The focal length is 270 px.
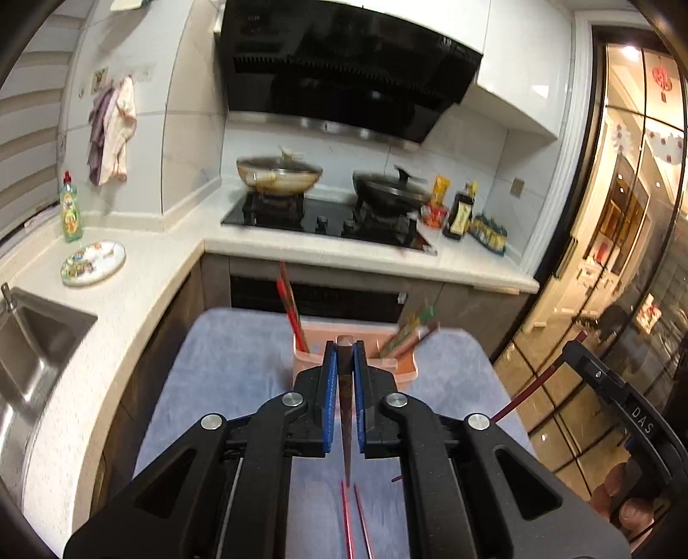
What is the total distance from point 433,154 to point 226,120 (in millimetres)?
1019

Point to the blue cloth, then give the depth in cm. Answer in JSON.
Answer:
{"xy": [241, 366], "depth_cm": 43.9}

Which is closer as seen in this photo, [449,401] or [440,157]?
[449,401]

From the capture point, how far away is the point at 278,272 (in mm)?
776

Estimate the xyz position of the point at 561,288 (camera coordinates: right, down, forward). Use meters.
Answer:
(2.038, 0.091, 1.871)

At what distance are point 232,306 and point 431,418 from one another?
2.834 ft

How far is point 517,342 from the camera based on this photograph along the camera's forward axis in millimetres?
1180

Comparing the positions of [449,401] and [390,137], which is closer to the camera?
[449,401]

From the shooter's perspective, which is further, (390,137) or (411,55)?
(390,137)

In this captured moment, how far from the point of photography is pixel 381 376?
97mm

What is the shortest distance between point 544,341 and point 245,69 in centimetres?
302.1

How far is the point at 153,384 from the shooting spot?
0.417 metres

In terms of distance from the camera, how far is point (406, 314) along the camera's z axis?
0.940 metres

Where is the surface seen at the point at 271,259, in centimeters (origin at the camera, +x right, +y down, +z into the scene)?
(-21.1, -5.6, 74.9)

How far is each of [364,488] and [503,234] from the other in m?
1.214

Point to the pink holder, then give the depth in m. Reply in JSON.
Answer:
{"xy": [404, 366], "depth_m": 0.399}

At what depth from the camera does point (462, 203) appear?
1039 millimetres

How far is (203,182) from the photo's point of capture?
3.018 ft

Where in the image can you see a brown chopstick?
(345, 413)

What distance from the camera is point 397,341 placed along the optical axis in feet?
1.136
